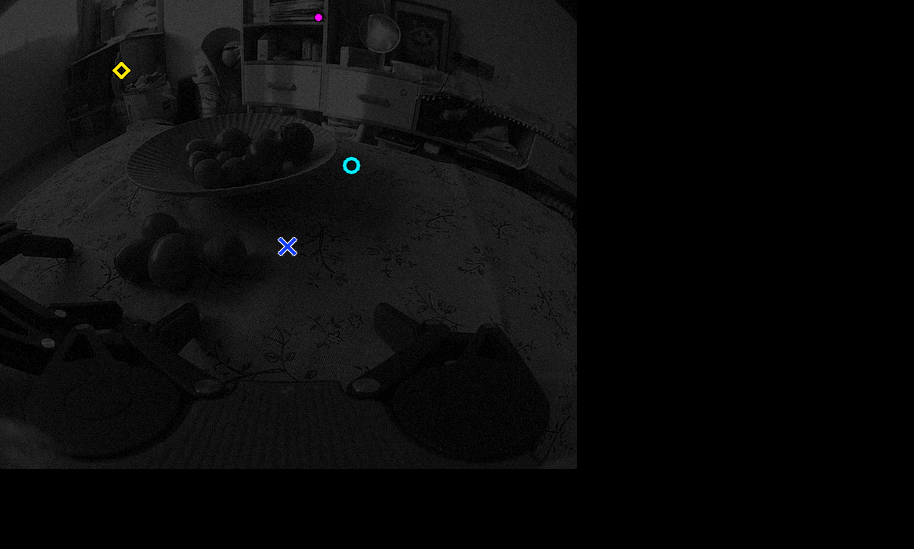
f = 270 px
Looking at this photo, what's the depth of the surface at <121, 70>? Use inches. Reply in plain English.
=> The depth is 46.7 inches.
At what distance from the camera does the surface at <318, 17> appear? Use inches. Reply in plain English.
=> 29.4 inches or so.
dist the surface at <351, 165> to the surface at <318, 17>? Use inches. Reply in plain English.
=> My estimate is 35.6 inches.
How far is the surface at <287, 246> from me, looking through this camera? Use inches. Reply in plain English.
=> 7.4 inches.
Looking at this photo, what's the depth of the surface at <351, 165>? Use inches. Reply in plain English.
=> 11.7 inches.
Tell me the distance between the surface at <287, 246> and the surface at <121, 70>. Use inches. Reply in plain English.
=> ~71.5 inches
